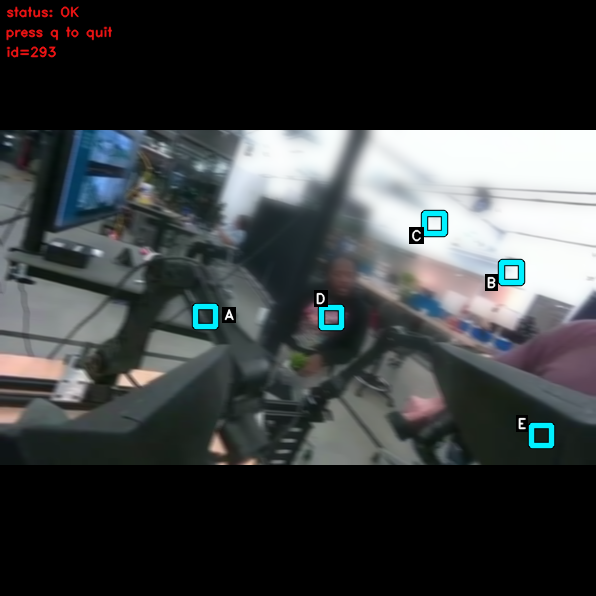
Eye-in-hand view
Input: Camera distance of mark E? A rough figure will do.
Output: 6 centimetres, roughly.
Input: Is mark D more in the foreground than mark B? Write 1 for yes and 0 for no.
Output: 1
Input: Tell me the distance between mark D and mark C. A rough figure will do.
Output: Around 432 centimetres, point to point.
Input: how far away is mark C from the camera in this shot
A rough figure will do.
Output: Somewhere near 516 centimetres.
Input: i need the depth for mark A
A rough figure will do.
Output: It's roughly 49 centimetres from the lens.
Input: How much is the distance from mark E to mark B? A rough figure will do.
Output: Straight line: 559 centimetres.
